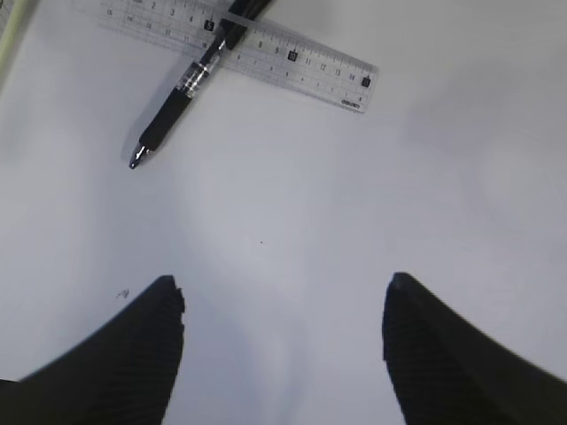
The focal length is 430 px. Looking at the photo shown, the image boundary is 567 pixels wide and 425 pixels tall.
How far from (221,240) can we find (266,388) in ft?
0.377

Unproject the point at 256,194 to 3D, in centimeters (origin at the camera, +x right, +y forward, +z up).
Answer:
(-1.8, 27.8, 0.1)

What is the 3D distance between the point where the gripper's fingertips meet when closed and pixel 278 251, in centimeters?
16.8

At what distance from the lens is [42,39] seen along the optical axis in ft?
0.792

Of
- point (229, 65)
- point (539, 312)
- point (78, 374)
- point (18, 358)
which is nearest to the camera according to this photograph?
point (78, 374)

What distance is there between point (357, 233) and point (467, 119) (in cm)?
10.3

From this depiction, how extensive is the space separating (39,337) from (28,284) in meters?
0.037

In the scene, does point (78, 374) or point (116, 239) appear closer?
point (78, 374)

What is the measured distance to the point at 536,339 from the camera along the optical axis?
0.333 meters

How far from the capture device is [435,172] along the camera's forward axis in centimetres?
29.2

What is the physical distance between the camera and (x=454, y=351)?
80 millimetres

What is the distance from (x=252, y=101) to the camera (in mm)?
265

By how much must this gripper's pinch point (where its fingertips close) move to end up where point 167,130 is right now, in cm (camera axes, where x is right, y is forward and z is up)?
(-6.7, 13.3, 6.4)

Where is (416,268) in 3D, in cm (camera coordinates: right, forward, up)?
(9.2, 30.6, -5.1)

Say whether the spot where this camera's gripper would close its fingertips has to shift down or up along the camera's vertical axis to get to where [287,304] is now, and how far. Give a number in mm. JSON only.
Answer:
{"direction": "down", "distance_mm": 49}

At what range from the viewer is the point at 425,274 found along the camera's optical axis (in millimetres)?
308

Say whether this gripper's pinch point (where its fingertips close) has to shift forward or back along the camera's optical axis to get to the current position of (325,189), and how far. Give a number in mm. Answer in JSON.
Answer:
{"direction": "forward", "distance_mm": 163}

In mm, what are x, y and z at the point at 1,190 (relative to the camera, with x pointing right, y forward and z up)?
(-166, 256, 3)

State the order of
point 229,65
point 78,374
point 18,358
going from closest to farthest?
point 78,374, point 229,65, point 18,358

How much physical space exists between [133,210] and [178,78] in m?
0.085

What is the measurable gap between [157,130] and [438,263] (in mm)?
208

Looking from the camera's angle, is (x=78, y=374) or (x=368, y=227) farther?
(x=368, y=227)

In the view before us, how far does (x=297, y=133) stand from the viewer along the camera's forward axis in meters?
0.273

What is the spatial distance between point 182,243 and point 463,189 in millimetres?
192

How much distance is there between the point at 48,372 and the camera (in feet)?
0.242

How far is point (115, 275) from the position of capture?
0.277 m

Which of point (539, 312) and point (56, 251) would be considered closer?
point (56, 251)
